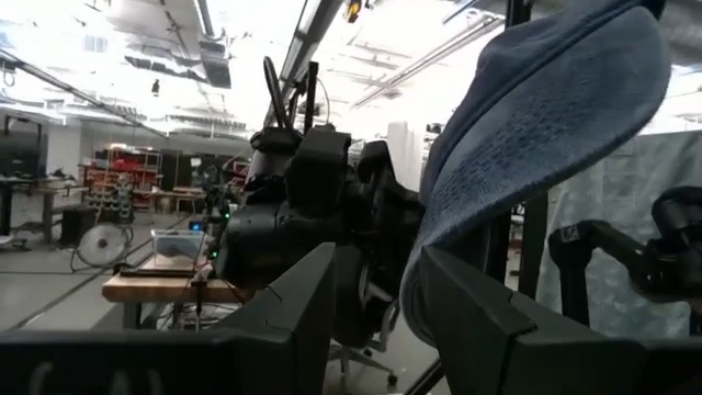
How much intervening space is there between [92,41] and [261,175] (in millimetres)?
5498

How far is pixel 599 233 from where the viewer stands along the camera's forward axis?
74.2 cm

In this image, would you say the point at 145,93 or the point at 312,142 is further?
the point at 145,93

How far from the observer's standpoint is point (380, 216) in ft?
0.888

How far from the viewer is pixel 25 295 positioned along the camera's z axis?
131.00 inches

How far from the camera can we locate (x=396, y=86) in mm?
5251

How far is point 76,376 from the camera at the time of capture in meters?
0.036

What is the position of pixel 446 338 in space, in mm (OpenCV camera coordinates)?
(23, 34, 87)

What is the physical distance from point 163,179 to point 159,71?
1540mm

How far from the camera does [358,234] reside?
0.267 meters

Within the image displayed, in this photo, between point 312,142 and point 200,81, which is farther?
point 200,81

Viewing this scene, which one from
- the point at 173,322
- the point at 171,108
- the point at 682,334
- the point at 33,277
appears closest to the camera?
the point at 682,334

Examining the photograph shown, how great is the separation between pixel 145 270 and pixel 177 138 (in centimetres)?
419.7

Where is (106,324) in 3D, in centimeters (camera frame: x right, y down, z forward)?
(-129.6, 65.1, 184.8)

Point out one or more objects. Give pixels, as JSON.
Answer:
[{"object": "hat", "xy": [548, 131]}]

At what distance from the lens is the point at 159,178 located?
5.196m

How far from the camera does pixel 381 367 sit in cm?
238.2

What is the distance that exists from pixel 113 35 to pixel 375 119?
3.570 metres
